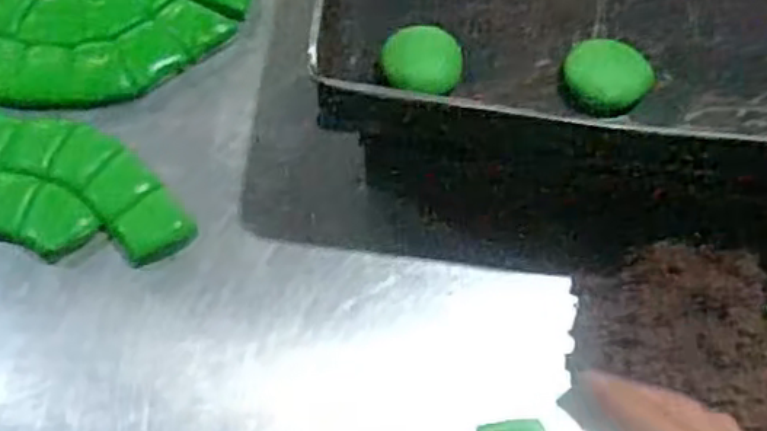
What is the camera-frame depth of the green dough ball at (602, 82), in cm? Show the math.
Edges: (560, 77), (655, 77)
Physical size across the view: about 6.2 cm
Size in the image = 655 - 560 = 95 px
Focal length: about 910 px
Distance from the camera = focal length * physical size / size in the image = 910 * 6.2 / 95 = 59.4 cm
